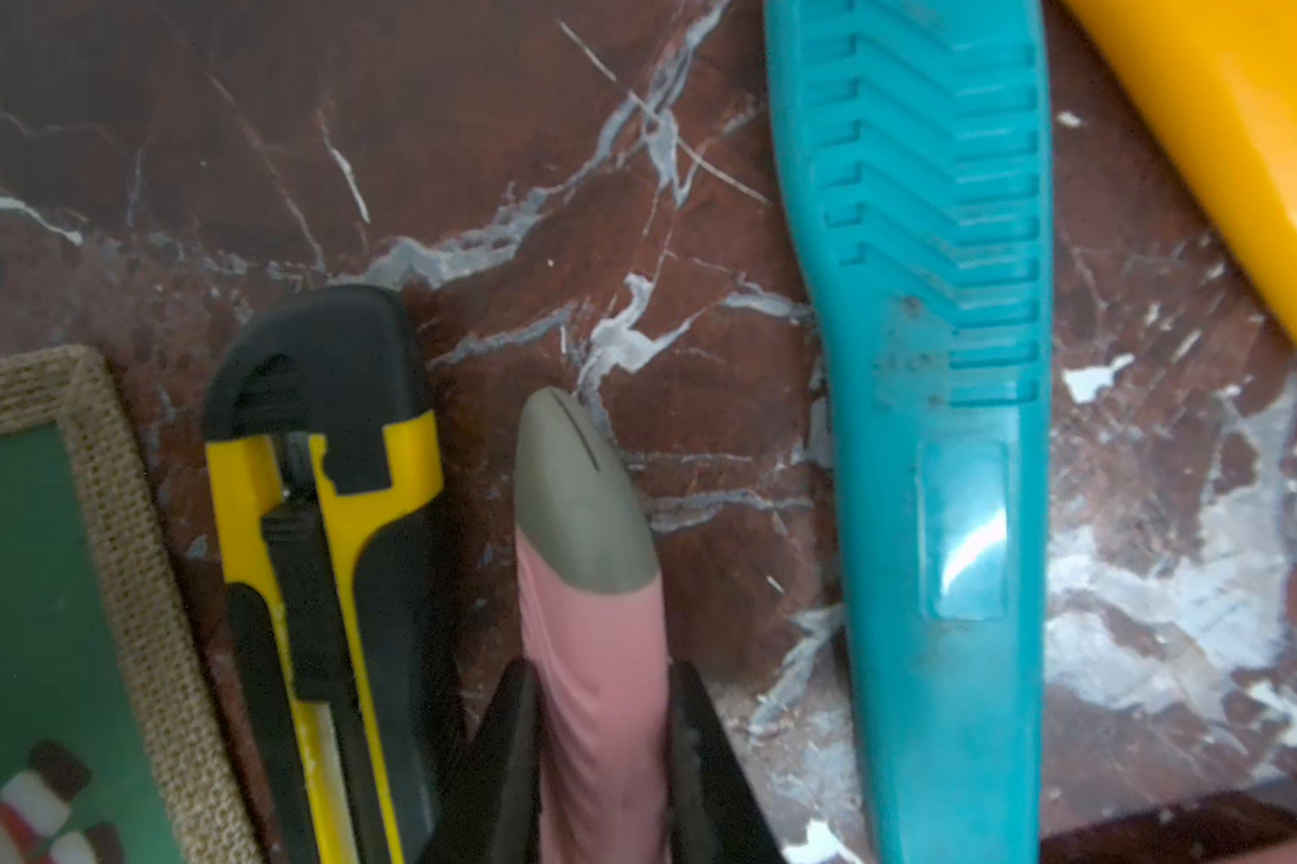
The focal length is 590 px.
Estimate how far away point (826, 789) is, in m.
0.10
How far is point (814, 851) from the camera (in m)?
0.11
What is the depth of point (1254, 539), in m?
0.09
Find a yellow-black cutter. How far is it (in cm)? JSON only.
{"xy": [325, 531], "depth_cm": 9.6}
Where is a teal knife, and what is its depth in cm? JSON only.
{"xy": [925, 296], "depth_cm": 7.9}
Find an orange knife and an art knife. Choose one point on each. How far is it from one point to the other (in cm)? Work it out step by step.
Orange knife: pixel (1271, 114), depth ~ 7.2 cm
Art knife: pixel (587, 615), depth ~ 8.4 cm
Offset across the image ~ 10.5 cm
Depth offset = 8.4 - 7.2 = 1.2 cm
Total distance = sqrt(offset across the image**2 + depth offset**2) = sqrt(10.5**2 + 1.2**2) = 10.6 cm
